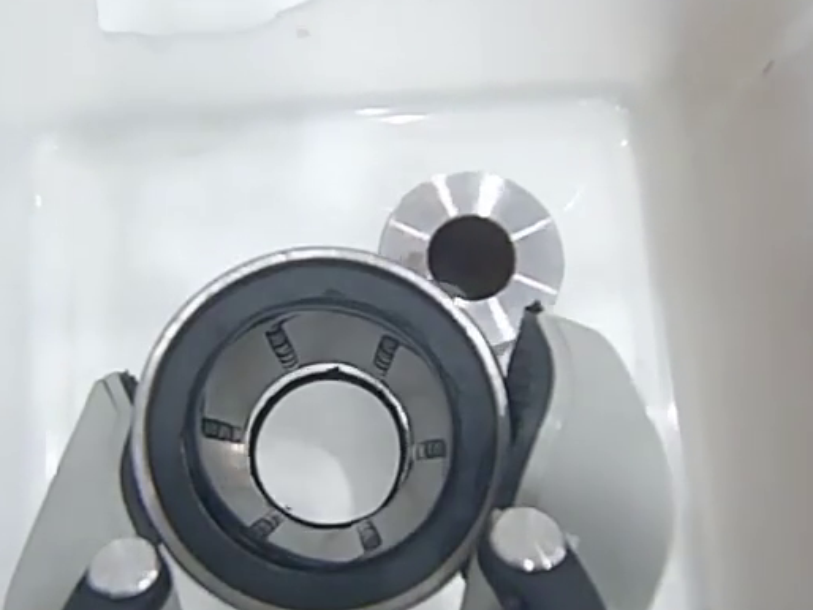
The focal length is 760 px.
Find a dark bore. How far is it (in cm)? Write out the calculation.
Position in the image: (472, 252)
Opposite edges: (433, 231), (508, 281)
Size in pixels = sqrt((508 - 433)^2 + (281 - 231)^2) = 90 px
True size: about 1.8 cm
Depth = focal length * true size / size in pixels = 760 * 1.8 / 90 = 15.2 cm
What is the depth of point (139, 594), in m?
0.085
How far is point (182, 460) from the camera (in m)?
0.106
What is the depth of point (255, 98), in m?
0.210
